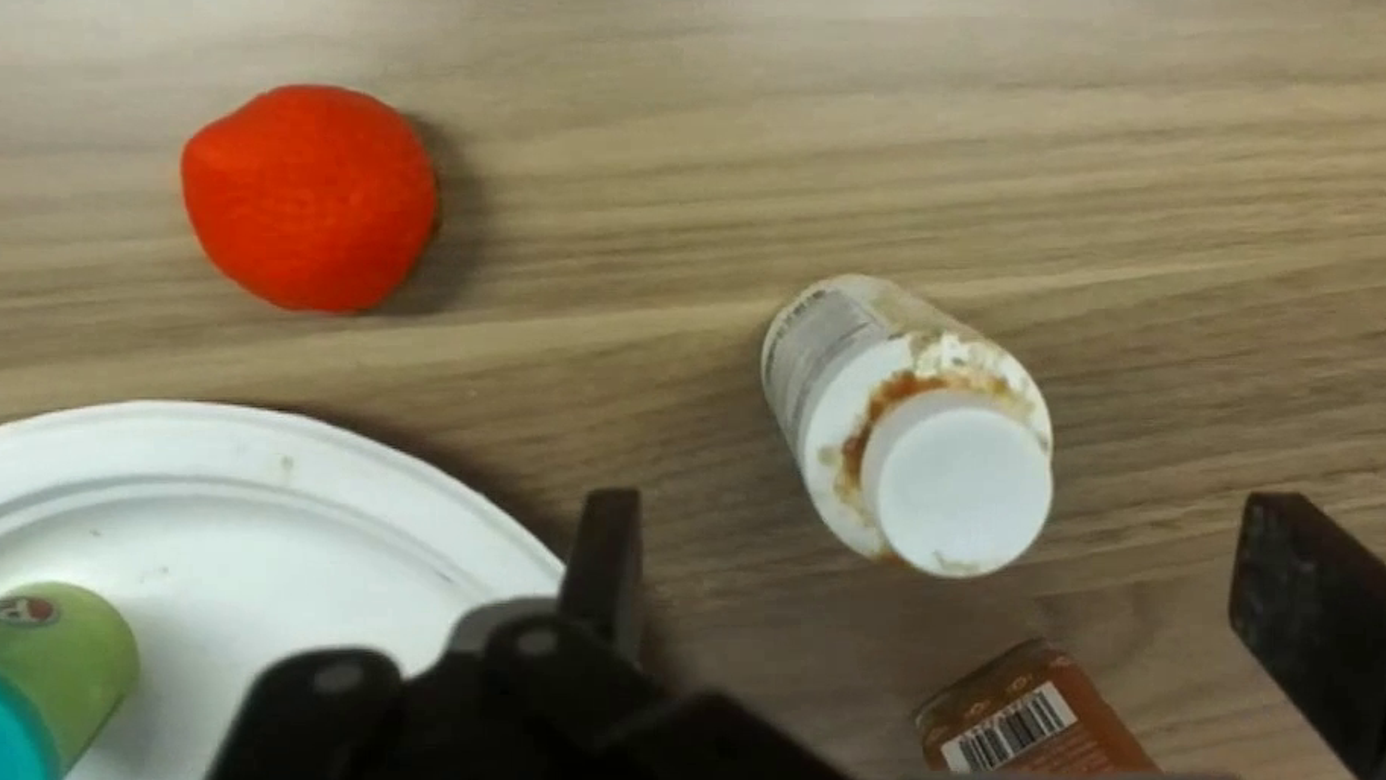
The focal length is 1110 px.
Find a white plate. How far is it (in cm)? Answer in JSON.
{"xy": [272, 539], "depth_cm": 25.7}
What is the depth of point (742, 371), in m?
0.26
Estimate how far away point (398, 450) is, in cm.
25.7
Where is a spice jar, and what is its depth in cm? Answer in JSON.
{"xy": [906, 405], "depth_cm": 17.3}
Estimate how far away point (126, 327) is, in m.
0.25
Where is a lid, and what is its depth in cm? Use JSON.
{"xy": [953, 458], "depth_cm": 16.5}
